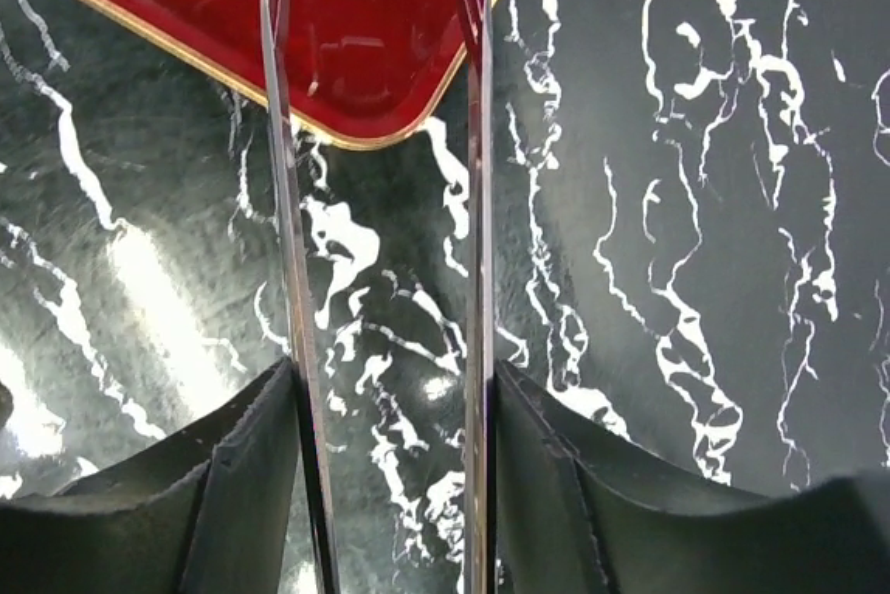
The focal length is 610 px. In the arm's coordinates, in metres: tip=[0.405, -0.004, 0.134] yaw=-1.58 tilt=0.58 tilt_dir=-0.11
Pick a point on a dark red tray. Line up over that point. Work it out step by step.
Dark red tray: pixel (374, 42)
Spot straight below the gripper: (378, 256)
Error right in the image ≈ 0.000 m
Error up in the image ≈ 0.087 m
Image right, in the arm's axes = (cos(yaw), sin(yaw)) = (cos(-1.58), sin(-1.58)) = (-0.009, -1.000)
Image up, in the arm's axes = (-sin(yaw), cos(yaw)) = (1.000, -0.009)
Move = error right * image right + error up * image up = 0.000 * (-0.009, -1.000) + 0.087 * (1.000, -0.009) = (0.087, -0.001) m
Goal = tip + move = (0.405, -0.004) + (0.087, -0.001) = (0.492, -0.005) m
Distance to move = sqrt(0.087^2 + (-0.001)^2) = 0.087 m
Already lined up (within 0.02 m)? 0.087 >= 0.02, so no
